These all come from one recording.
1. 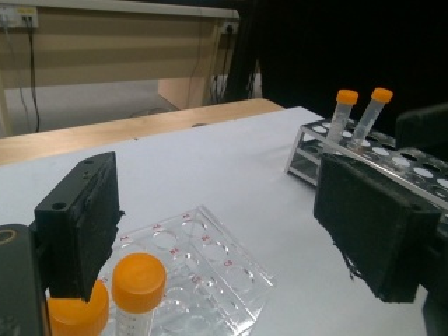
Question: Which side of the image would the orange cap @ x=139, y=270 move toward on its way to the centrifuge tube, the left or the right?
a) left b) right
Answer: b)

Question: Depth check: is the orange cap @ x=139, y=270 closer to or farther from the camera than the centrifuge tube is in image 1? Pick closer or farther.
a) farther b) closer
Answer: b)

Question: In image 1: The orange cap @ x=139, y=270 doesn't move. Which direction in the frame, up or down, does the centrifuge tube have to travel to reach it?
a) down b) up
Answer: a)

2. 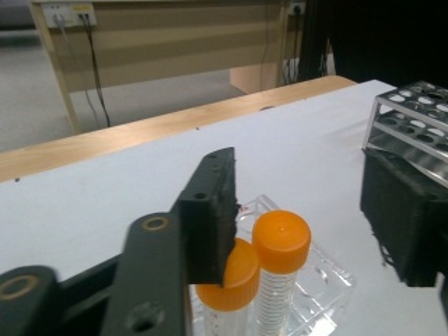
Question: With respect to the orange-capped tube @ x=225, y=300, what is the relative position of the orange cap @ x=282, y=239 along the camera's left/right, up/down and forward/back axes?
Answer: right: 1.6 cm; up: 1.0 cm; forward: 2.6 cm

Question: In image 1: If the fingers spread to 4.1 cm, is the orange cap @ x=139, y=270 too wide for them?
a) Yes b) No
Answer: b)

